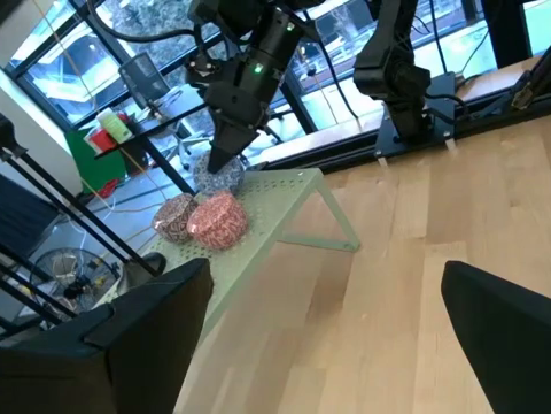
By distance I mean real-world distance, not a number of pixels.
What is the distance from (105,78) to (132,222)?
1776 millimetres

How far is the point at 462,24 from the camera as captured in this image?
2.757 metres

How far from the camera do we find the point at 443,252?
1.385ft

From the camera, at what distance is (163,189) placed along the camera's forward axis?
3975 millimetres

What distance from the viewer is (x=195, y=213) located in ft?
1.391

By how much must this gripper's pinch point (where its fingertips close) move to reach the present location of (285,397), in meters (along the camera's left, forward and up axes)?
(0.004, 0.288, -0.185)

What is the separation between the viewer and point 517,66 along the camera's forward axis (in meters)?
0.605

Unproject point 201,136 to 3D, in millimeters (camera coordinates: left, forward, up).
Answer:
(833, 4246, 798)

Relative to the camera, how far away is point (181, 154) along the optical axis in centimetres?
425.6

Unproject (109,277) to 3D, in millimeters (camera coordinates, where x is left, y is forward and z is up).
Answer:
(1090, 2476, -465)

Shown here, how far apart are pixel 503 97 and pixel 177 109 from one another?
82.38 inches

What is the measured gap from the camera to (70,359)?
0.171 feet

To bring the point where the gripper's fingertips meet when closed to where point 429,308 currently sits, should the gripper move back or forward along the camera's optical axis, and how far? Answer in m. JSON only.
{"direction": "forward", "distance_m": 0.272}

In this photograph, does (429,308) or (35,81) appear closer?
(429,308)

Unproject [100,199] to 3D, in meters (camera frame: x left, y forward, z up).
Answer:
(2.274, 4.911, 0.097)

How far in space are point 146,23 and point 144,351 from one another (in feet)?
14.100

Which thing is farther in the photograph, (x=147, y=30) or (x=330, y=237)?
(x=147, y=30)

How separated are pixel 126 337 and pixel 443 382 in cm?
33.8

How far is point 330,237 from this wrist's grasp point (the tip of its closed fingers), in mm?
452

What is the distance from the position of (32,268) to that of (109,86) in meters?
2.182

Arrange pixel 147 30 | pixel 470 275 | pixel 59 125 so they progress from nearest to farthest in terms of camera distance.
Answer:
pixel 470 275, pixel 147 30, pixel 59 125

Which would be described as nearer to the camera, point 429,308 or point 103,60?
point 429,308

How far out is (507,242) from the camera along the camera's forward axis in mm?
387

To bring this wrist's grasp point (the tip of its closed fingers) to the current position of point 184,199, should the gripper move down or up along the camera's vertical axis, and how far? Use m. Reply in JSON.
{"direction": "up", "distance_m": 0.030}

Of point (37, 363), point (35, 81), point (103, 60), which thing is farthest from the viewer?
point (35, 81)

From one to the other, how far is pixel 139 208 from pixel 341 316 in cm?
379.2

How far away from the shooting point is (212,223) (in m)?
0.389
